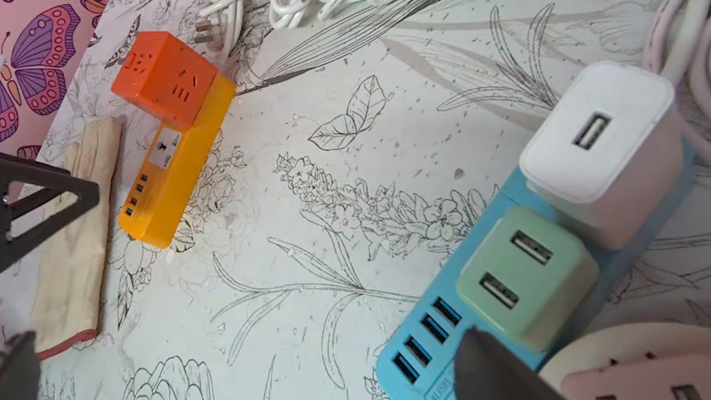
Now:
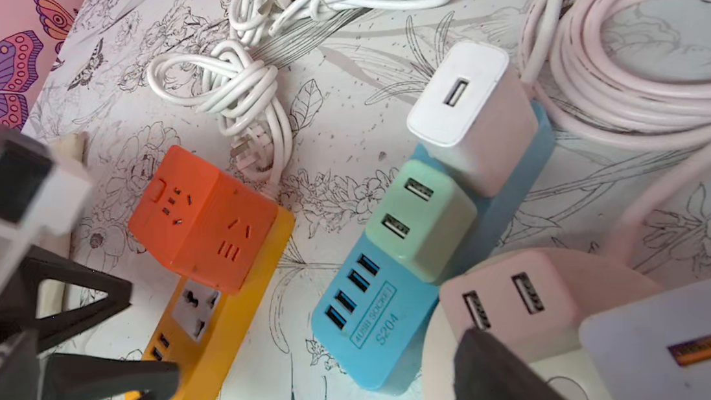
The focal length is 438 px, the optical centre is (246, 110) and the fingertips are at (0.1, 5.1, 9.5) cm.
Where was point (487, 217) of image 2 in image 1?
[606, 273]
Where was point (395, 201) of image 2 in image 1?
[497, 257]
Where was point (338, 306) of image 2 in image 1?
[408, 354]
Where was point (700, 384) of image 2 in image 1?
out of view
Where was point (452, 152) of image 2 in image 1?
[585, 207]
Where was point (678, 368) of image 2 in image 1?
out of view
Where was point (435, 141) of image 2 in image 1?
[563, 194]
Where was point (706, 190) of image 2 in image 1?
out of view
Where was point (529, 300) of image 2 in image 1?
out of view
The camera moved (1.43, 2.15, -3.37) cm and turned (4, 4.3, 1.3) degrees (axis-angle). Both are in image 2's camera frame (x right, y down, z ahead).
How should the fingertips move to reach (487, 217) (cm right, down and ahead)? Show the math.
Match in image 1: (606, 273)
Lens distortion: small
With the camera's turn undone = (606, 273) rotated by (-4, -4.3, -1.3) degrees = (566, 291)
Disparity in x = 566 - 487 = 79 px
Pixels from centre = 566 - 246 = 320 px
Depth = (focal length × move right - pixels from centre × move ahead) / disparity = (438 × 1.43 - 320 × (-3.37)) / 79 = (626.34 - (-1078.4)) / 79 = 1704.74 / 79 = 21.6 cm
Right of the camera ≈ 11.9 cm
Down from the camera ≈ 4.9 cm
Offset = (right, down, depth) - fingertips = (11.9, 4.9, 21.6) - (0.1, 5.1, 9.5) = (11.8, -0.2, 12.1) cm
Between the fingers? no
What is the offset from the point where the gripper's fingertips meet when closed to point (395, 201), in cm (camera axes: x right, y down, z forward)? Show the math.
Match in image 1: (497, 257)
Lens distortion: small
With the camera's turn undone = (497, 257) rotated by (-4, -4.3, -1.3) degrees = (464, 280)
Disparity in y = 280 - 201 = 79 px
Pixels from centre = 280 - 110 = 170 px
Depth = (focal length × move down - pixels from centre × move ahead) / disparity = (438 × 2.15 - 170 × (-3.37)) / 79 = (941.7 - (-572.9)) / 79 = 1514.6 / 79 = 19.2 cm
Right of the camera ≈ 6.6 cm
Down from the camera ≈ 3.7 cm
Offset = (right, down, depth) - fingertips = (6.6, 3.7, 19.2) - (0.1, 5.1, 9.5) = (6.5, -1.4, 9.7) cm
Between the fingers? no
